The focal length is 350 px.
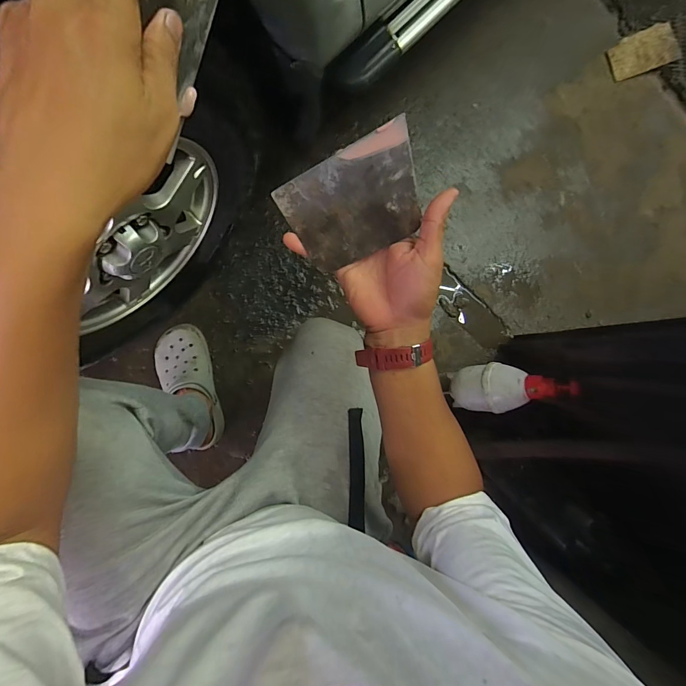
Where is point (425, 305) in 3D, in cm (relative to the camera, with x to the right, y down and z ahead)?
(7.8, -3.5, 33.1)

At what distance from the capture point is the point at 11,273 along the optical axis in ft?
0.60

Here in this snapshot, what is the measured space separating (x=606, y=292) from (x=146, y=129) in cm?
111.8

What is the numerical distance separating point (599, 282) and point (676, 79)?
61.4 cm

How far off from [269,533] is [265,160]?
2.132ft

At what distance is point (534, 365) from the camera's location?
849 mm

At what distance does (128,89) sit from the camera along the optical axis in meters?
0.19

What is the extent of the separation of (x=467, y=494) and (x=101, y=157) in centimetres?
43.0

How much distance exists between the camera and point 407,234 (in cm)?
33.5

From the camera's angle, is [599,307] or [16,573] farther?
[599,307]

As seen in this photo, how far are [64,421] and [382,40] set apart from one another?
0.81m

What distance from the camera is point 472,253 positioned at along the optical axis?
0.93 meters

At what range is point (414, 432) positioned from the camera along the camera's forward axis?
37.9 centimetres

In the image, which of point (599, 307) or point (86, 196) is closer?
point (86, 196)

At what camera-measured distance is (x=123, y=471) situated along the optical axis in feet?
1.30

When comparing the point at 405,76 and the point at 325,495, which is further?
the point at 405,76

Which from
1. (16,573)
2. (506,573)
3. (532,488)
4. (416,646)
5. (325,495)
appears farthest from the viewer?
(532,488)

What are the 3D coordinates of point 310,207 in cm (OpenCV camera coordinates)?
(-3.3, -13.8, 35.8)

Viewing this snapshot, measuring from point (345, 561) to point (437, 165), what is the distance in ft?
3.06

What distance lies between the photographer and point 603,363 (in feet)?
2.32

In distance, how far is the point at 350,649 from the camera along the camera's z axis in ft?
0.83

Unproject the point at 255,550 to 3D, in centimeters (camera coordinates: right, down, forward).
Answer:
(-10.2, 24.1, 40.9)

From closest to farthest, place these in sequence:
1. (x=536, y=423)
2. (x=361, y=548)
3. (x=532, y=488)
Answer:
(x=361, y=548) → (x=532, y=488) → (x=536, y=423)
